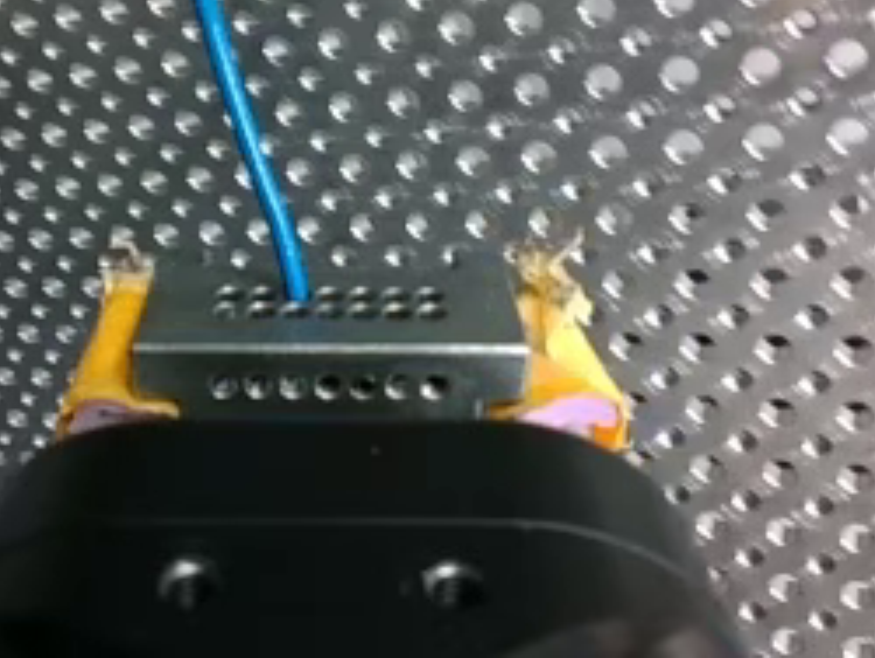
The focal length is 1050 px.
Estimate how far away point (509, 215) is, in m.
0.318
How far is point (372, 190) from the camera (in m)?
0.336
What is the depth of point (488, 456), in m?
0.084
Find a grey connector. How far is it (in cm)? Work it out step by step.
Location: (323, 365)
Opposite edges: (134, 336), (523, 336)
Apparent size = 523 - 134 = 389 px
Physical size ≈ 4.2 cm
Depth = focal length * physical size / apparent size = 1050 * 4.2 / 389 = 11.3 cm
